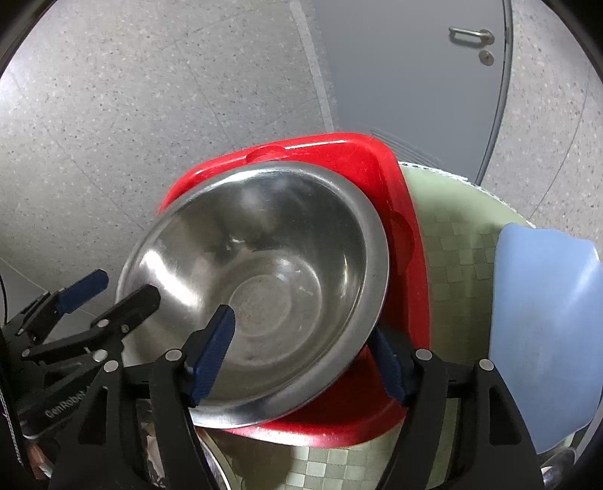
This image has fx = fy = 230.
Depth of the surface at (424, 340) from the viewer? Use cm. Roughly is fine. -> around 9 cm
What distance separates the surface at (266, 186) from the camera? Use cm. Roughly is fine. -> around 18 cm
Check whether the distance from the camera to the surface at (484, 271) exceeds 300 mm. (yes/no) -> no
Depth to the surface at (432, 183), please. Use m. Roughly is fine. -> around 0.23 m
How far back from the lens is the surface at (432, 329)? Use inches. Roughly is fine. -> around 6 in
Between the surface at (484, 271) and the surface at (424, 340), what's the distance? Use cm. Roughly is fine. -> around 14 cm
